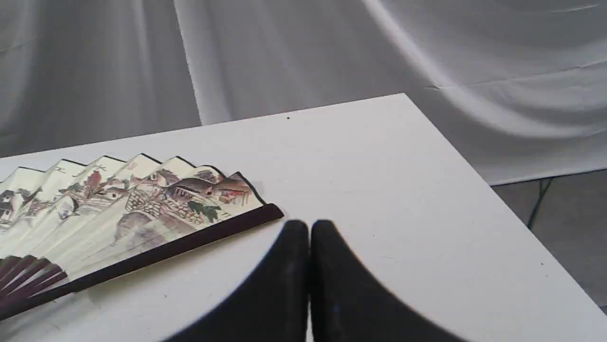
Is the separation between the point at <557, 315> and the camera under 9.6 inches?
No.
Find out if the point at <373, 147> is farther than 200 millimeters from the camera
Yes.
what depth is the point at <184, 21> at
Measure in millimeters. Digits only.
1193
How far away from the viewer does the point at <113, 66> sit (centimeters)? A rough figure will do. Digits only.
123
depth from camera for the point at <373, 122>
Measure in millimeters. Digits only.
605
